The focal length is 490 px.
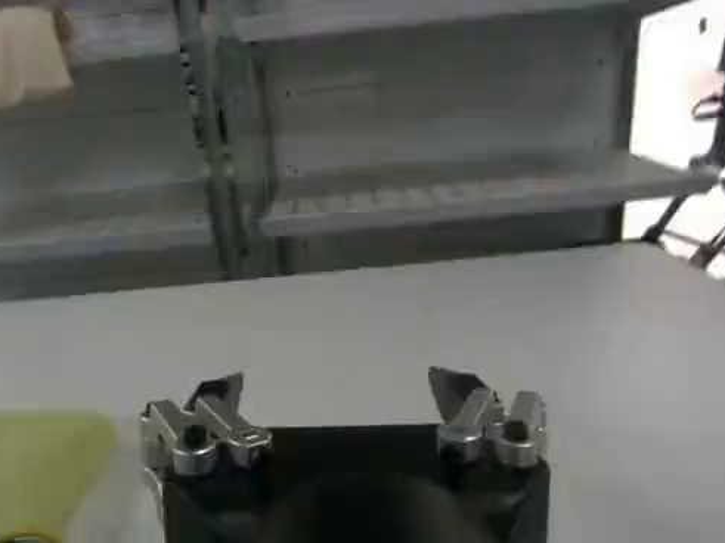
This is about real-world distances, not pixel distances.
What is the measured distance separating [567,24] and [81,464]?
137.2 centimetres

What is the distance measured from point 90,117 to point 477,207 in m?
1.010

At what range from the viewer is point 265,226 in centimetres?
96.4

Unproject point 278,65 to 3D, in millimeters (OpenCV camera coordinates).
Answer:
(-214, -520, 1231)

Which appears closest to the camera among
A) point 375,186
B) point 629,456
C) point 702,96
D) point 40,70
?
point 629,456

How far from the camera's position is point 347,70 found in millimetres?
1243

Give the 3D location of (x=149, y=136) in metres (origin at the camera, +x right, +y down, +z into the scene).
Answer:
(-0.565, -0.358, 1.265)

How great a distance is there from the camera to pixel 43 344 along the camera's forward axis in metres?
0.431

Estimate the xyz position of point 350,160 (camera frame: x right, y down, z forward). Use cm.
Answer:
(-3.4, -29.9, 132.5)

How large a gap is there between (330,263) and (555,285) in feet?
3.143

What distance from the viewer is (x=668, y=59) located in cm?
127.9

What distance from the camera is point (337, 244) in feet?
4.518

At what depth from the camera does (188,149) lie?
1285 millimetres

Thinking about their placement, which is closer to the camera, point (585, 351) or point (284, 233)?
point (585, 351)

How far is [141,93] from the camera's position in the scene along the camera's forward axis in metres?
1.226

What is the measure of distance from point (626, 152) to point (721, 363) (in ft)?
3.467

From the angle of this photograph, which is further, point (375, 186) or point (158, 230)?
point (375, 186)

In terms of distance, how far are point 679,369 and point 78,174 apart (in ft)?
4.619

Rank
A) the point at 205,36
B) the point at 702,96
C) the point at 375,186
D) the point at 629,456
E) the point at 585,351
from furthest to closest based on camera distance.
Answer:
the point at 702,96
the point at 375,186
the point at 205,36
the point at 585,351
the point at 629,456

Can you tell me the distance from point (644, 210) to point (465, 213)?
0.722 m

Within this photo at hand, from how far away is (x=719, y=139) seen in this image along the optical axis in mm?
1303

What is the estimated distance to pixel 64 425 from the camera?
1.058 ft
